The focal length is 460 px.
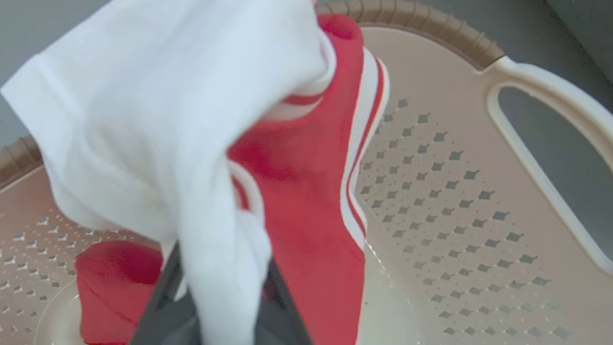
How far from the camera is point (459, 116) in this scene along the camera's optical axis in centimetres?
21.2

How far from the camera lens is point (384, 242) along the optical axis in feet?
0.958

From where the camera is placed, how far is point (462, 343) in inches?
9.83

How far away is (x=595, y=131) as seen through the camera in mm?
181

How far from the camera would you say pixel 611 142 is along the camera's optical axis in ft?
0.584

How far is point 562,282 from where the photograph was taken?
0.684 ft

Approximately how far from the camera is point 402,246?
0.281 m

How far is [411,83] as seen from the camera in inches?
8.55

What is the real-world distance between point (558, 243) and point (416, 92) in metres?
0.085

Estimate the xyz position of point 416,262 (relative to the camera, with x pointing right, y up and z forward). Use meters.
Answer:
(0.063, -0.053, 0.277)

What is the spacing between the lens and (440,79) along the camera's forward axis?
20.9cm

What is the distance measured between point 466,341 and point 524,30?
256 millimetres

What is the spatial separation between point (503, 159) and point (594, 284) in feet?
0.196

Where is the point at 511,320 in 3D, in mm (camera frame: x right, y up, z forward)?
(95, -70, 230)

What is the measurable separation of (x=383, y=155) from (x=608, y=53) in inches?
7.22

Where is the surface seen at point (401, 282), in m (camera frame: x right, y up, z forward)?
(0.058, -0.069, 0.295)
